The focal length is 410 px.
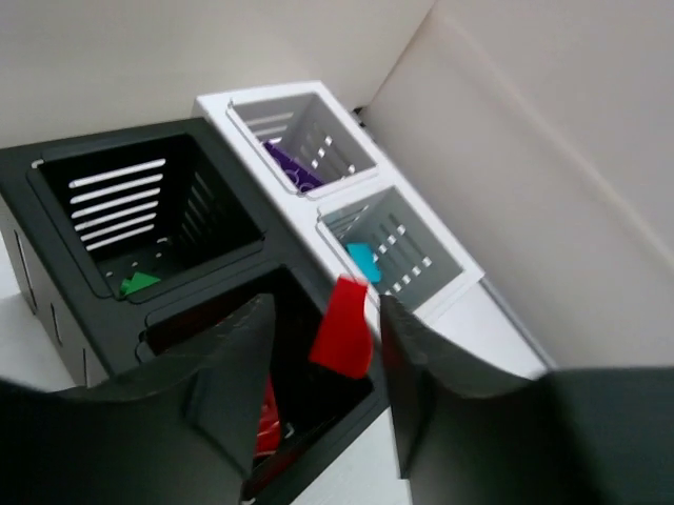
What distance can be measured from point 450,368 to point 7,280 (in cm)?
30.0

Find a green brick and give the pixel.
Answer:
(137, 282)

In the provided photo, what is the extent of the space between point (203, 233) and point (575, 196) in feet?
1.251

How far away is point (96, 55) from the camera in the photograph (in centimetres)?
28.8

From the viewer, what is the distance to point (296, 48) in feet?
1.321

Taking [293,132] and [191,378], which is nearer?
[191,378]

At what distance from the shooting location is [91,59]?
0.287m

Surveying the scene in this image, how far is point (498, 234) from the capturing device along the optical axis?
19.91 inches

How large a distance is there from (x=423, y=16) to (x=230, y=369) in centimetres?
50.7

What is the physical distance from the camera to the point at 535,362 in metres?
0.450

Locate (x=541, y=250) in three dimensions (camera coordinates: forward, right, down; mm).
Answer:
(475, 234, -9)

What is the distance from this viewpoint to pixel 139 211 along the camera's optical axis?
9.96 inches

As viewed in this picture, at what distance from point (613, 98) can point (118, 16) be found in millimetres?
420

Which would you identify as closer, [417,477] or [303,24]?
[417,477]

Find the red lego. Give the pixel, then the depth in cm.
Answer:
[340, 327], 15.4 cm

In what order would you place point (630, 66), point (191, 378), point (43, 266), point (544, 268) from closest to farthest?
point (191, 378) < point (43, 266) < point (630, 66) < point (544, 268)

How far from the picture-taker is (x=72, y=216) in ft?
0.711

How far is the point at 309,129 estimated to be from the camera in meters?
0.315

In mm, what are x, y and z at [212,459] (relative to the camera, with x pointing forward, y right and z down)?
(84, -26, 41)
